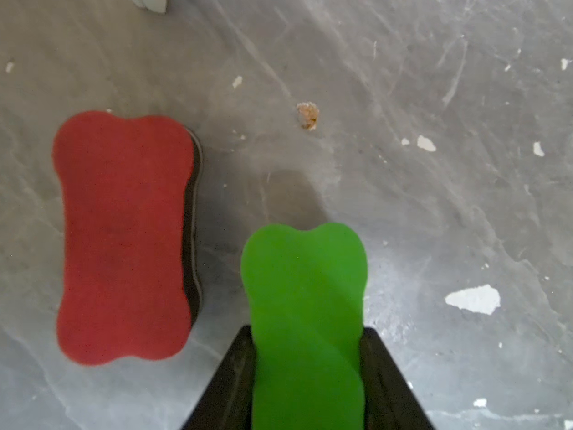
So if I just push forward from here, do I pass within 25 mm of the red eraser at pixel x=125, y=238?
no
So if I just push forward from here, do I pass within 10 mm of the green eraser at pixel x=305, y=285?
no
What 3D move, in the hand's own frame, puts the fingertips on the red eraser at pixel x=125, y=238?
54 mm to the left, 29 mm up, 13 mm forward
